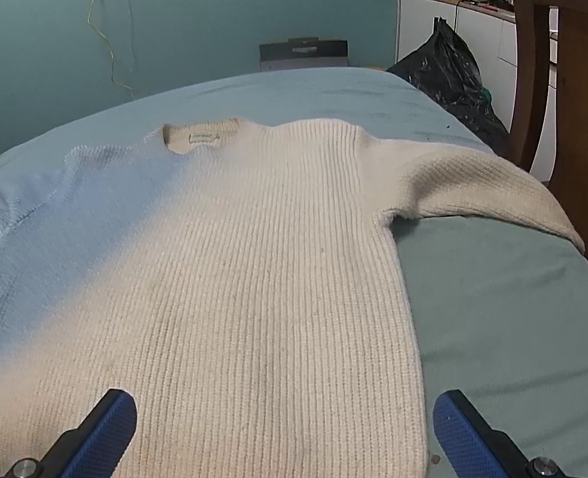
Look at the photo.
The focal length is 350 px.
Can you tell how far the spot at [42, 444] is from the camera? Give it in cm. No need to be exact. About 23 cm.
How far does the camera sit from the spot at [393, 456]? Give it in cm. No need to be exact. About 22 cm.
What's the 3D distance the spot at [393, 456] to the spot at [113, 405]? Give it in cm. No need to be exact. About 22 cm.
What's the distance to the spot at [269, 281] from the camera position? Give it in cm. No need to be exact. About 36 cm.
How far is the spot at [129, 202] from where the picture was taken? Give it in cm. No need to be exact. About 48 cm.
